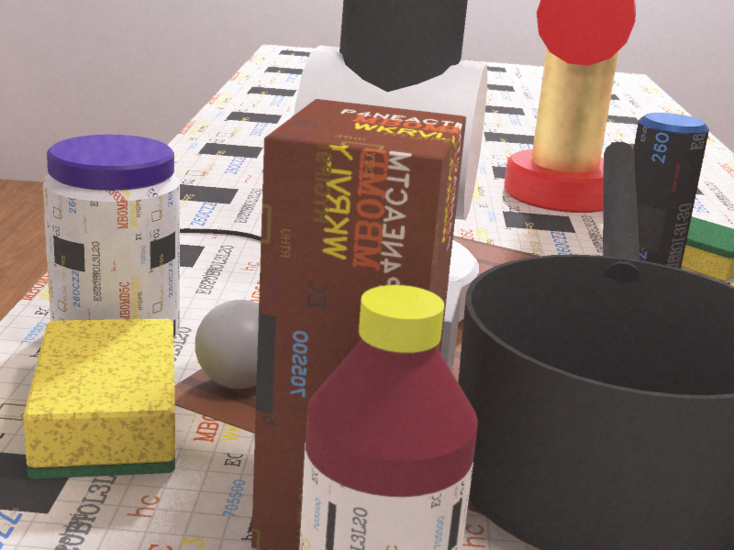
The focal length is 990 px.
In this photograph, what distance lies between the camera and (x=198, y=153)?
1069mm

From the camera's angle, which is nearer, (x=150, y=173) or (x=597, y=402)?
(x=597, y=402)

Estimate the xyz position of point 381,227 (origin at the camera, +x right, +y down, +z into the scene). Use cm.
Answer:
(0.6, -1.9, 38.7)

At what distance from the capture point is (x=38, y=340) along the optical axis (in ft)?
2.093

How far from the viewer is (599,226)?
933 millimetres

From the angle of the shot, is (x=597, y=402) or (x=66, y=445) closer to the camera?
(x=597, y=402)

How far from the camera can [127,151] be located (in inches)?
23.77

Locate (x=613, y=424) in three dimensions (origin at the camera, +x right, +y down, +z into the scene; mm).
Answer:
(108, 66, 433)

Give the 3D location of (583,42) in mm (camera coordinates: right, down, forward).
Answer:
(200, -215, 913)

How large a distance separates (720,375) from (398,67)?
0.900 ft

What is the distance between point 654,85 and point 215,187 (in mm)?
948

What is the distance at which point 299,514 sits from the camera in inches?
17.51

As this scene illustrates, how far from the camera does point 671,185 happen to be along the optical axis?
75.3cm

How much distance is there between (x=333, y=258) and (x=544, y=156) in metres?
0.623

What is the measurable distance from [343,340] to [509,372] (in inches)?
3.62

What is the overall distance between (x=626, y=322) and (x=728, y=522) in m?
0.155

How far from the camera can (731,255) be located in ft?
2.662

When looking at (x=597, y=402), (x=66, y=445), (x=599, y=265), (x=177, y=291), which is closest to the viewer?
(x=597, y=402)

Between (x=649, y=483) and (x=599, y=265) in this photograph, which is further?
(x=599, y=265)

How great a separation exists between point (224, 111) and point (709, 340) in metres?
0.828

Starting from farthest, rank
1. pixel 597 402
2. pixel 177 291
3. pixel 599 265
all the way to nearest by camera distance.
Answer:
pixel 177 291
pixel 599 265
pixel 597 402

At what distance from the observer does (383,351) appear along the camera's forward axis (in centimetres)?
35.1

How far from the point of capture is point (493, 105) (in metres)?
1.402
